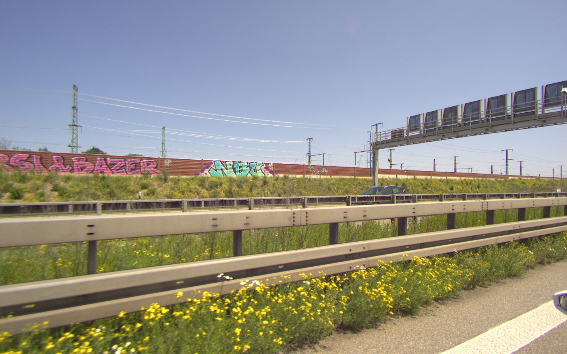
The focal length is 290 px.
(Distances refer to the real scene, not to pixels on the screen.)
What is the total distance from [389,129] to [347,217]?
30.6 metres

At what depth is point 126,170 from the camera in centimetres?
3222

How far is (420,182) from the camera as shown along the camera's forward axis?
5139cm

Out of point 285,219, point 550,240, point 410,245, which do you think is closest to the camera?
point 285,219

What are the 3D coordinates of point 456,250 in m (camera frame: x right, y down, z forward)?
(2.91, 1.17, 4.94)

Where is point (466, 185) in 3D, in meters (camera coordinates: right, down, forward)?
(34.97, 1.12, 56.17)

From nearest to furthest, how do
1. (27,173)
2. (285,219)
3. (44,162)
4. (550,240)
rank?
1. (285,219)
2. (550,240)
3. (27,173)
4. (44,162)

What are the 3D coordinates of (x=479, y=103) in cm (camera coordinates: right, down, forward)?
(1520, -568, 2277)

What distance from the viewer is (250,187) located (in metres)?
35.0

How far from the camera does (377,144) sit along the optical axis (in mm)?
33665

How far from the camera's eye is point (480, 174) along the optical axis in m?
63.5

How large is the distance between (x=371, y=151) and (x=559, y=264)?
29351mm

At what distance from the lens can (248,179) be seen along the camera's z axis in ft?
122

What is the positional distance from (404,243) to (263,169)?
1450 inches

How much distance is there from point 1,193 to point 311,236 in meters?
30.7

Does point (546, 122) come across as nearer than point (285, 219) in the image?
No

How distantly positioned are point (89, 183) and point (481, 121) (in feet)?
116

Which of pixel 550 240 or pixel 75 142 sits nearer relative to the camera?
pixel 550 240

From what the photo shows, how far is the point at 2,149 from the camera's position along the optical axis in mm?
27282

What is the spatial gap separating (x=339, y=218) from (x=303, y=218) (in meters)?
0.56

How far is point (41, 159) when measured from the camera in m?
28.7

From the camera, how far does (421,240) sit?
4231 mm

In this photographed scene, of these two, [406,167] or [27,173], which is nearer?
[27,173]
